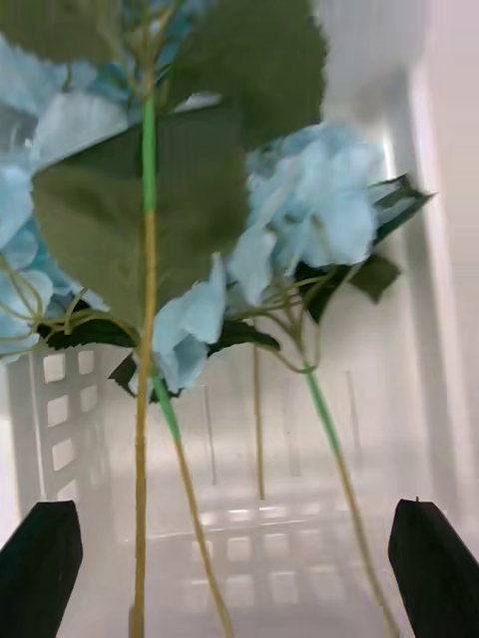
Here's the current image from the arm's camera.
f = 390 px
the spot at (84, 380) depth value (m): 0.265
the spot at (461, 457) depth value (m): 0.259
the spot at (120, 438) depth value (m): 0.279
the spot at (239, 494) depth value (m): 0.284
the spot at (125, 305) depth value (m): 0.149
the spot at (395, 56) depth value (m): 0.262
